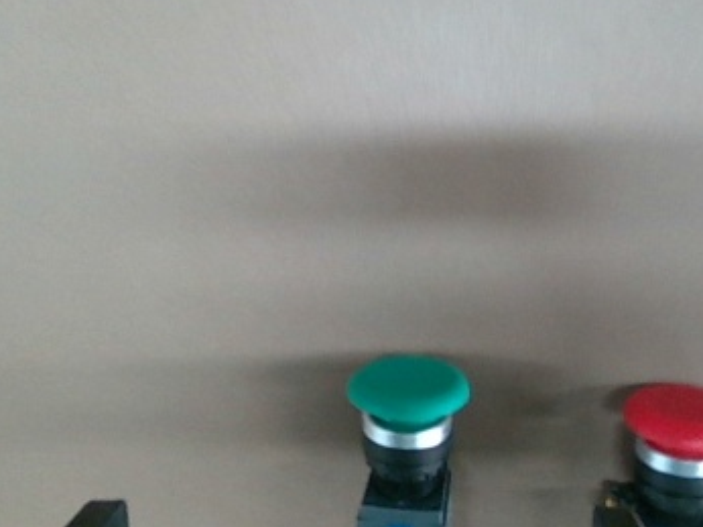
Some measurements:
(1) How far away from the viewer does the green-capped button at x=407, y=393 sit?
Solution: The depth is 249 mm.
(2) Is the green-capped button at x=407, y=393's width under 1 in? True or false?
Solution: False.
